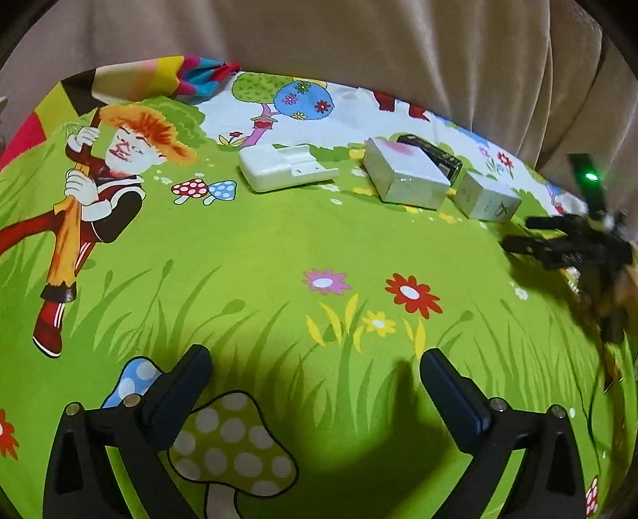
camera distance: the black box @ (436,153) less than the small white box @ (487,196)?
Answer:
Nope
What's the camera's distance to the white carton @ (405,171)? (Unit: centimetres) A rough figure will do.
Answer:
Around 21 centimetres
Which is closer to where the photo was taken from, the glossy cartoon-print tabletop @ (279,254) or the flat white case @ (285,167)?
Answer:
The glossy cartoon-print tabletop
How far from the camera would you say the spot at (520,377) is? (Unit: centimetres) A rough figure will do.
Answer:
Around 12 centimetres
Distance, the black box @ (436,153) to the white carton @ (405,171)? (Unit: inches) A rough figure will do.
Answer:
Around 4 inches
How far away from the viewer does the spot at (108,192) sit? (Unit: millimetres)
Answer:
Around 151 millimetres
